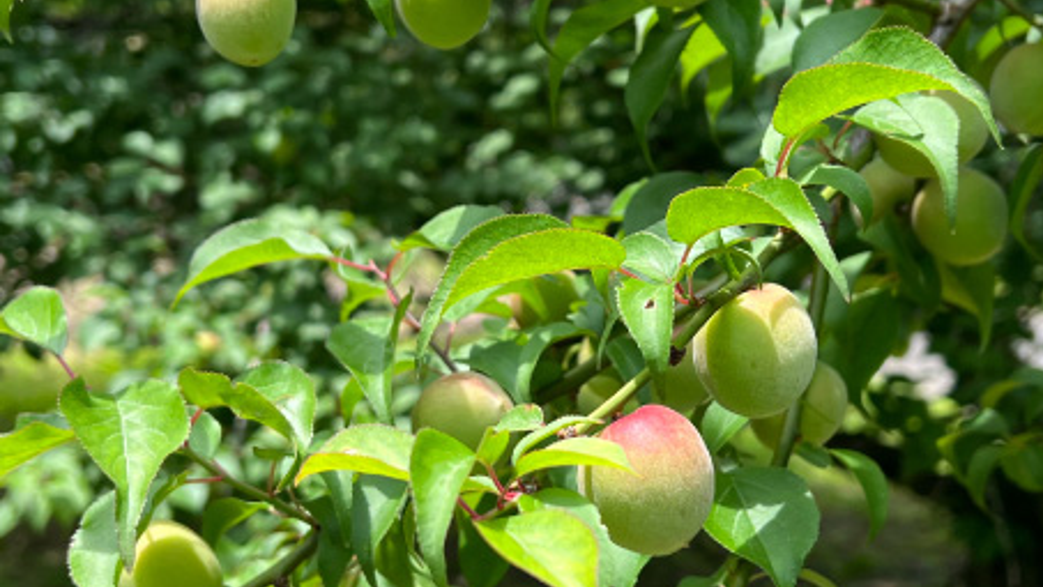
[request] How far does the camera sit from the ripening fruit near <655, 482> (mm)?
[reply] Roughly 492 millimetres.
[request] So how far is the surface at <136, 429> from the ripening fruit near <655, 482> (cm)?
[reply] Roughly 14.1 centimetres.
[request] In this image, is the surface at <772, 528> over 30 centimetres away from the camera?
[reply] Yes.
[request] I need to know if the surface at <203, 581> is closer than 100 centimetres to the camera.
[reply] Yes.
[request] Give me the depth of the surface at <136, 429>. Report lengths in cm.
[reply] Roughly 51.0 centimetres.
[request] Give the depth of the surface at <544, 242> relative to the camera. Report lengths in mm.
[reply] Roughly 489 millimetres.
